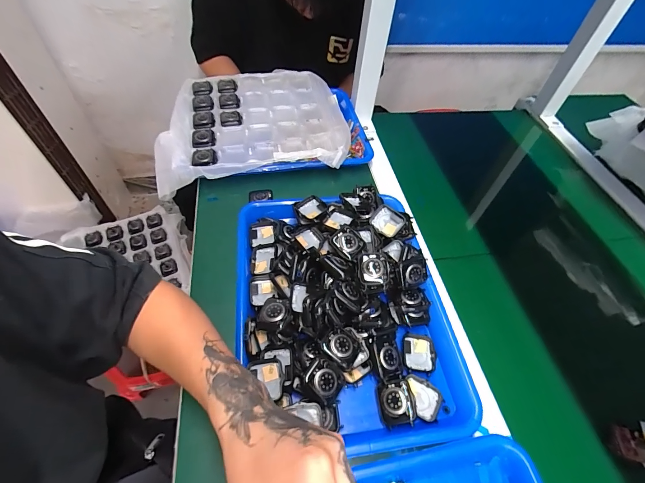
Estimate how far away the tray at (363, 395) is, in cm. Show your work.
Edges: (241, 208), (479, 426)
Physical size: about 39.6 cm
Apparent size = sqrt((479 - 241)^2 + (426 - 208)^2) = 323 px
Focal length: about 320 px
Depth = focal length * physical size / apparent size = 320 * 39.6 / 323 = 39.2 cm
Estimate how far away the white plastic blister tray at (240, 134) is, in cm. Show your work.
Edges: (154, 155), (345, 119)
Physical size: about 36.6 cm
Apparent size = sqrt((345 - 154)^2 + (155 - 119)^2) = 194 px
Depth = focal length * physical size / apparent size = 320 * 36.6 / 194 = 60.4 cm
